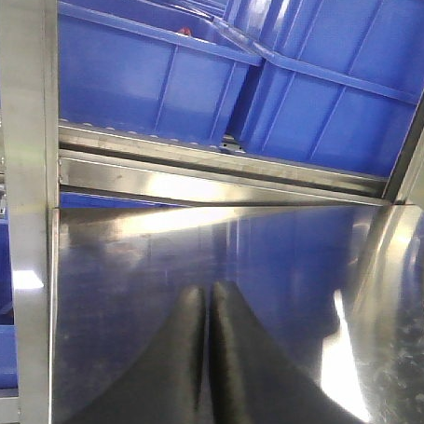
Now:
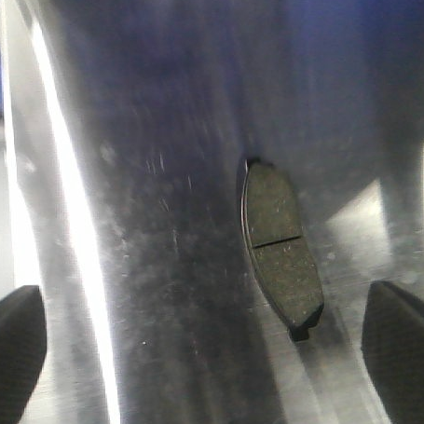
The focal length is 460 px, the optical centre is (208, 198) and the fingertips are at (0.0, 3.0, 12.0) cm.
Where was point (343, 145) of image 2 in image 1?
[259, 337]
